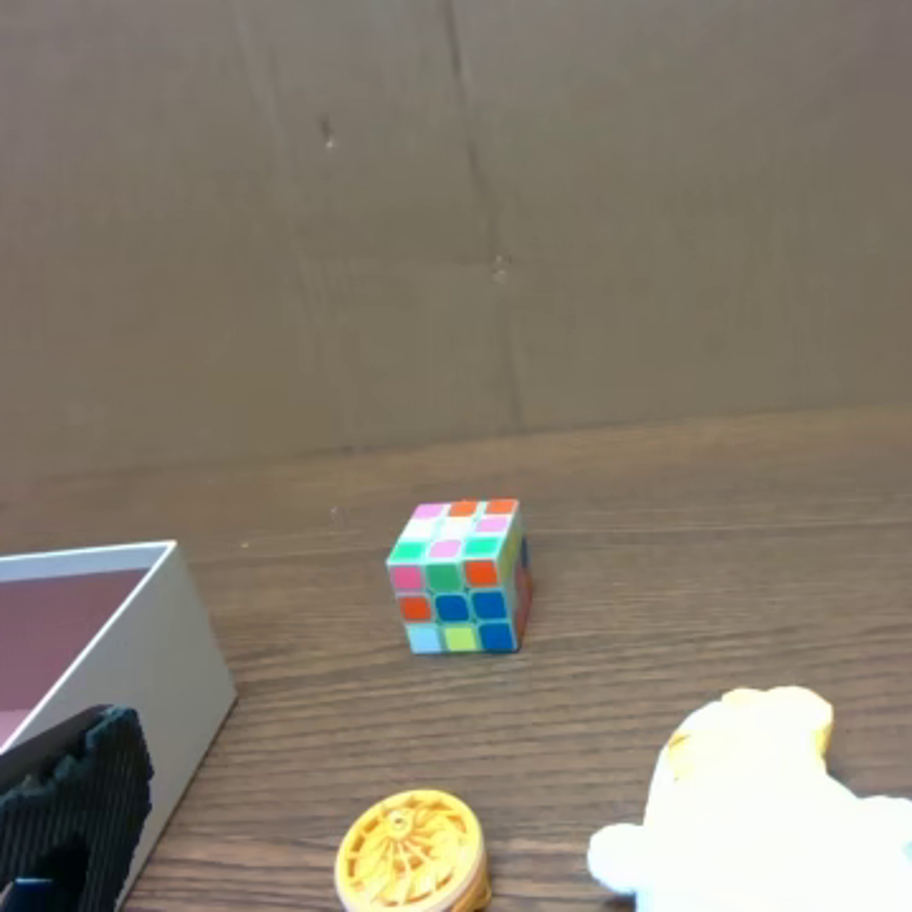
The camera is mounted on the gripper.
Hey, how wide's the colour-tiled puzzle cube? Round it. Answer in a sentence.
From the image, the width of the colour-tiled puzzle cube is estimated at 3 inches.
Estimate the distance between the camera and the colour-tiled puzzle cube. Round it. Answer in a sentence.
Seen from the camera, the colour-tiled puzzle cube lies at a depth of 15 inches.
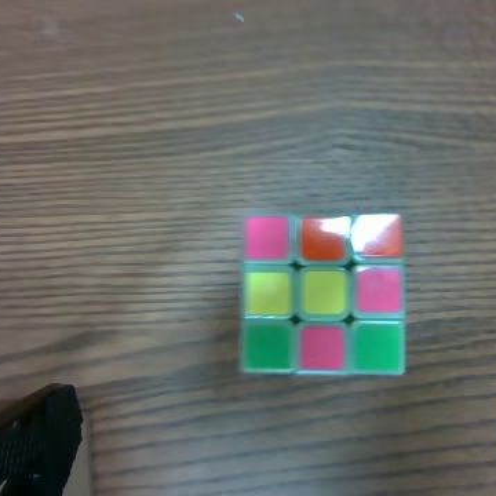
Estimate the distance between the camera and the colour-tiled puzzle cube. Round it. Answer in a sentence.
Seen from the camera, the colour-tiled puzzle cube lies at a depth of 6 inches.
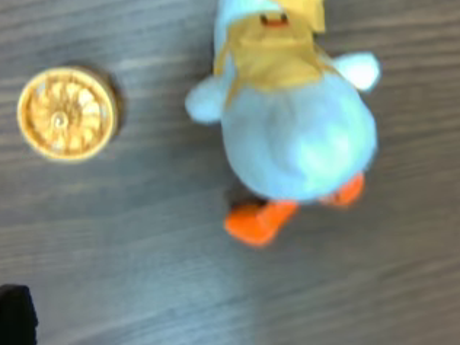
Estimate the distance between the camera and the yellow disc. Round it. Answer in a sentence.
Seen from the camera, the yellow disc lies at a depth of 10 inches.
